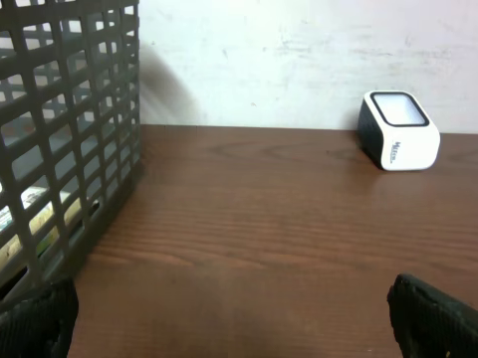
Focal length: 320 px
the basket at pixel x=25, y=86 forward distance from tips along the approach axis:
12.6 centimetres
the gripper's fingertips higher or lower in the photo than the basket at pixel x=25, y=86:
lower
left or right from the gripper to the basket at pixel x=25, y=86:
left
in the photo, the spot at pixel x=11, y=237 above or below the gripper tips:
above
